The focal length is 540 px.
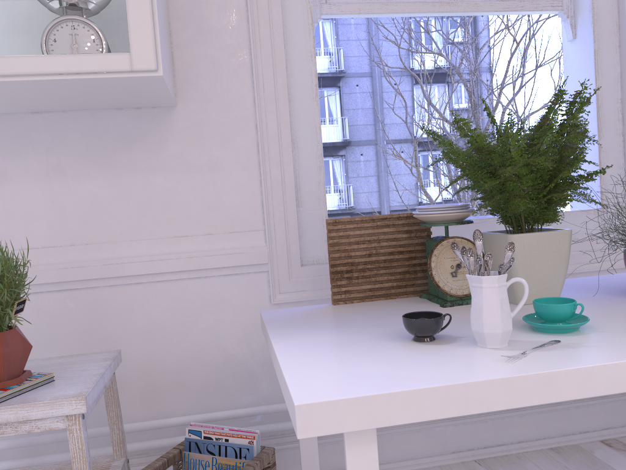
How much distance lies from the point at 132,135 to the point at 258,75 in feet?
1.43

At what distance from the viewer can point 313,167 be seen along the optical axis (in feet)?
5.94

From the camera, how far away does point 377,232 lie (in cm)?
150

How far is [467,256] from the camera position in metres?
0.98

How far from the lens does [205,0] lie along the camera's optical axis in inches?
66.7

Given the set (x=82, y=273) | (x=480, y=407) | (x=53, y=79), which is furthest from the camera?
(x=82, y=273)

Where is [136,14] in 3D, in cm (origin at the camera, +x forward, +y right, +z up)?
(129, -42, 52)

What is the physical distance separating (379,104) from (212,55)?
3.71 metres

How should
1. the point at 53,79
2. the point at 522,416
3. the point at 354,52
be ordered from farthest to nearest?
the point at 354,52, the point at 522,416, the point at 53,79

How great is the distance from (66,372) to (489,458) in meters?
1.37

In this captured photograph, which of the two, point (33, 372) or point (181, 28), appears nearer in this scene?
point (33, 372)

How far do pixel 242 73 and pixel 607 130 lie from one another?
1.33 m

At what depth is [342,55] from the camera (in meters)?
5.15

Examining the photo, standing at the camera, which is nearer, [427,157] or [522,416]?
[522,416]

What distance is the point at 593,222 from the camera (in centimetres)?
199

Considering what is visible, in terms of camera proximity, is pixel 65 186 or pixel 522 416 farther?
pixel 522 416

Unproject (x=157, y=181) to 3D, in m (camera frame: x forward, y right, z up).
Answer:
(1.69, -0.49, 0.17)

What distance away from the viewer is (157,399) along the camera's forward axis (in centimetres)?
172

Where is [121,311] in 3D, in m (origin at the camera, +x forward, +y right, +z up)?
(1.69, -0.60, -0.24)

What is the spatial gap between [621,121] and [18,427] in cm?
211

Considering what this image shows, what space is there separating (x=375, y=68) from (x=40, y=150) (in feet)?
13.4

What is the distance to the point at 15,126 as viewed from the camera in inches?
63.8

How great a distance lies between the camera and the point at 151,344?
1712 millimetres
